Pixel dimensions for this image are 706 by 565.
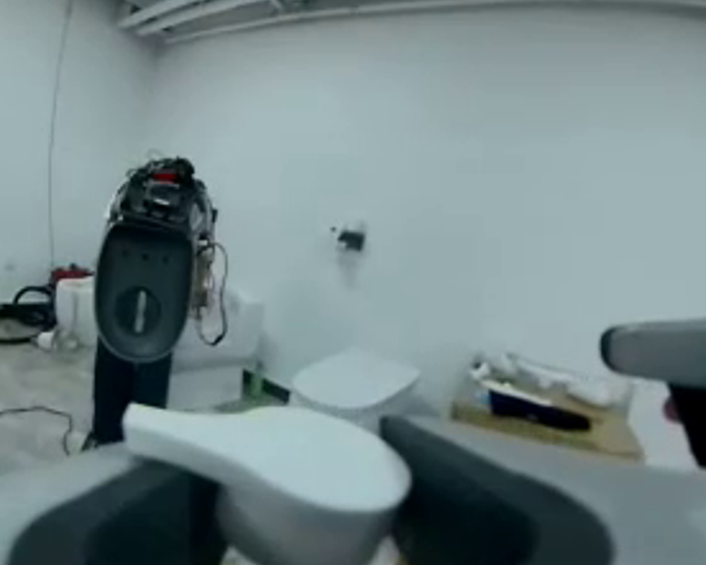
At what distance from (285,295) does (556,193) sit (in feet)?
5.088

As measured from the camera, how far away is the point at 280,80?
7.425ft

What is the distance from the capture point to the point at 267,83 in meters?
2.302

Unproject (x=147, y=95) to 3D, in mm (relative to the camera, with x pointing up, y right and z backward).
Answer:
(1588, -1750, -2764)

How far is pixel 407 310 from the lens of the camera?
6.581 feet

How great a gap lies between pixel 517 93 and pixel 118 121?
2.906m

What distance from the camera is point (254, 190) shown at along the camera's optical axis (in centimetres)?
235.6

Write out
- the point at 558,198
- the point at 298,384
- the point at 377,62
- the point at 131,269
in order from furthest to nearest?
1. the point at 377,62
2. the point at 558,198
3. the point at 298,384
4. the point at 131,269

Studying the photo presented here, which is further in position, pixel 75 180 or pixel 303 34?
pixel 75 180

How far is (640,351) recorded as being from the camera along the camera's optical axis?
16.5 centimetres

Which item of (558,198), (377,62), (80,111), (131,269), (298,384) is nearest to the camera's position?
(131,269)

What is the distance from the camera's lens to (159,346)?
1128 mm

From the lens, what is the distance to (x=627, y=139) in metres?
1.554

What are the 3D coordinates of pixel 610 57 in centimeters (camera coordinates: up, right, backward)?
(103.4, 128.9, -154.2)

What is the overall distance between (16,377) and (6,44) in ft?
7.381

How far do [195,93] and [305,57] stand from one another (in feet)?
3.243

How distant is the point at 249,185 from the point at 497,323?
167.5 cm

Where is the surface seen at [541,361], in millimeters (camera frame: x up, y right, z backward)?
(-380, 875, -1763)

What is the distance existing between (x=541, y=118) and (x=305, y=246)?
1419mm

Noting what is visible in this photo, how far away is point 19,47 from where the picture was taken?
1778 millimetres

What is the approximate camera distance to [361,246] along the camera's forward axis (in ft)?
6.826

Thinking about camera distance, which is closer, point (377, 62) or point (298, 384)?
point (298, 384)

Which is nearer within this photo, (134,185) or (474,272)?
(134,185)
